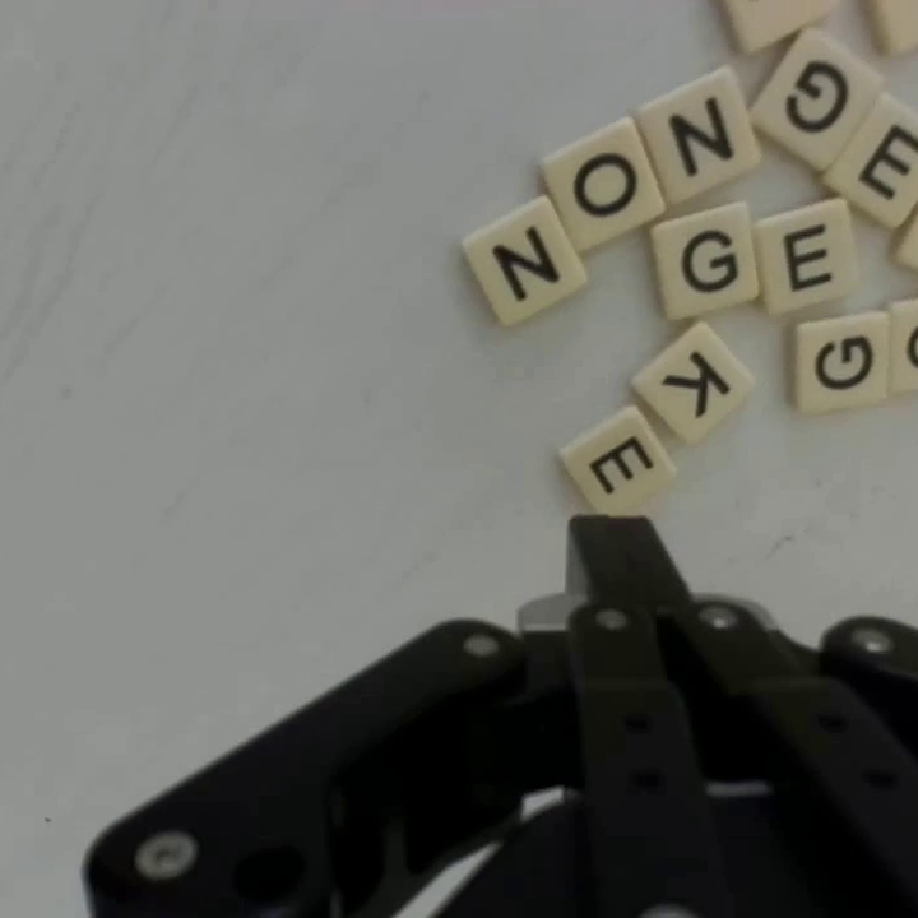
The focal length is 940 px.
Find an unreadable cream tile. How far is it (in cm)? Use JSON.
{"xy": [524, 263], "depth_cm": 17.9}
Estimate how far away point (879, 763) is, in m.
0.092
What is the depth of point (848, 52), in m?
0.170
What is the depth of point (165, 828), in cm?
8.9
